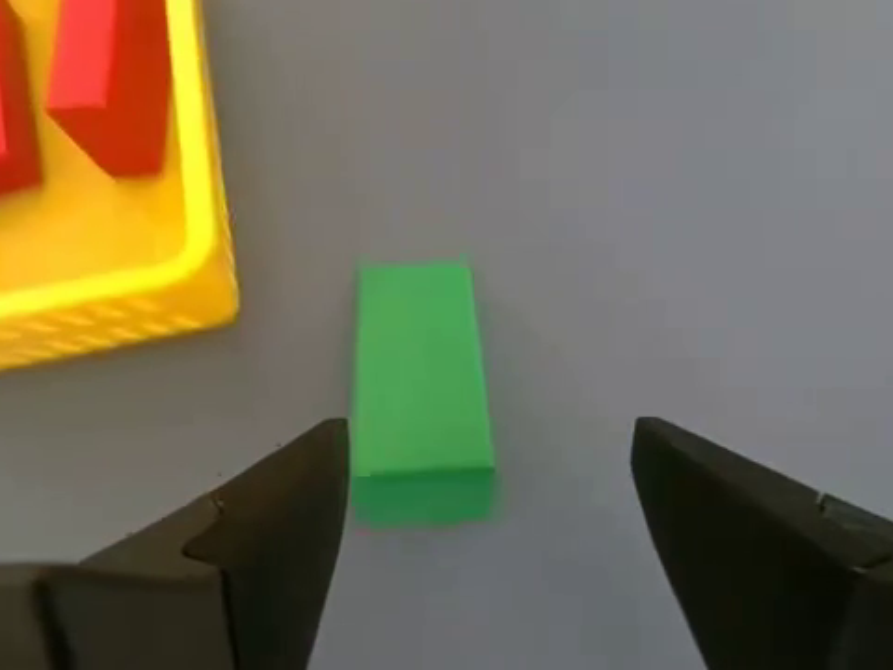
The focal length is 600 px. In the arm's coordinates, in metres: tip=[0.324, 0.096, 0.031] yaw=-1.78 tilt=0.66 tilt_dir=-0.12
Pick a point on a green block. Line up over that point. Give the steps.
Green block: at (421, 388)
Going straight down, the gripper lands at: (490, 448)
Offset right in the image ≈ -0.014 m
Offset up in the image ≈ 0.013 m
Image right, in the arm's axes = (cos(yaw), sin(yaw)) = (cos(-1.78), sin(-1.78)) = (-0.208, -0.978)
Image up, in the arm's axes = (-sin(yaw), cos(yaw)) = (0.978, -0.208)
Move = offset right × image right + offset up × image up = -0.014 × (-0.208, -0.978) + 0.013 × (0.978, -0.208) = (0.016, 0.011) m
Target = tip + move = (0.324, 0.096) + (0.016, 0.011) = (0.340, 0.107) m
Length of the move = √(0.016² + 0.011²) = 0.019 m
Lined up before moving (within 0.02 m)? 0.019 < 0.02, so yes
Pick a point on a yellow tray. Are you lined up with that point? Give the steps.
Yellow tray: at (39, 306)
Going straight down, the gripper lands at: (490, 448)
Offset right in the image ≈ -0.075 m
Offset up in the image ≈ 0.020 m
Image right, in the arm's axes = (cos(yaw), sin(yaw)) = (cos(-1.78), sin(-1.78)) = (-0.208, -0.978)
Image up, in the arm's axes = (-sin(yaw), cos(yaw)) = (0.978, -0.208)
Move = offset right × image right + offset up × image up = -0.075 × (-0.208, -0.978) + 0.020 × (0.978, -0.208) = (0.035, 0.069) m
Target = tip + move = (0.324, 0.096) + (0.035, 0.069) = (0.359, 0.165) m
Length of the move = √(0.035² + 0.069²) = 0.077 m
Lined up (within 0.02 m)? 0.077 ≥ 0.02, so no
